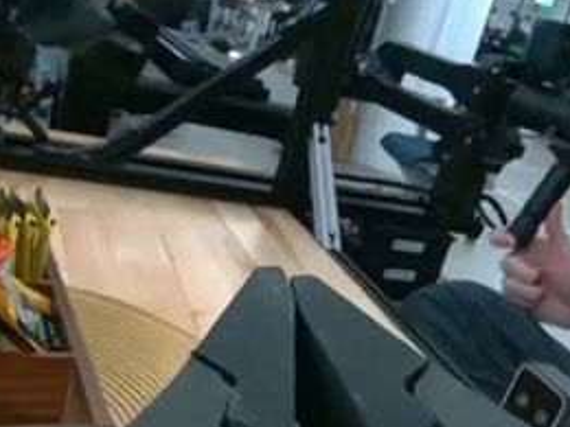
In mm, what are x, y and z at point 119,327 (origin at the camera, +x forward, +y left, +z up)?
(453, 107, -73)

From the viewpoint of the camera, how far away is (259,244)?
673 millimetres

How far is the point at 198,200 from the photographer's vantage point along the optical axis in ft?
2.403

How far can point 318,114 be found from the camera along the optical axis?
79.4 centimetres

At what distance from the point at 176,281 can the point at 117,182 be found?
0.203m

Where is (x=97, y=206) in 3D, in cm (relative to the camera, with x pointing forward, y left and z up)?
(64.9, 17.5, 0.6)

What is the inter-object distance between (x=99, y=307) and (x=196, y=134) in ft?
1.185

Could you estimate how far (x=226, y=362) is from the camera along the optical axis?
0.245 feet

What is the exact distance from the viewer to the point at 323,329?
86 mm

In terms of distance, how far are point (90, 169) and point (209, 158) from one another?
149 millimetres

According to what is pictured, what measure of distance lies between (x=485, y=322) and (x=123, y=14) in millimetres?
540

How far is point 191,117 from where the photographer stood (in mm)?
767

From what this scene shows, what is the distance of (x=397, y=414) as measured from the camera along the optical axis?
6.7 centimetres

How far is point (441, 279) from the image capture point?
37.82 inches

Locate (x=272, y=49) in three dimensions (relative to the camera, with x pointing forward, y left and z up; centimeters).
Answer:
(76.2, 1.4, 17.8)

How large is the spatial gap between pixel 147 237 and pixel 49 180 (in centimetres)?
13.7

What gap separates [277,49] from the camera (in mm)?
763

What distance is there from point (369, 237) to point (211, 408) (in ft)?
2.658
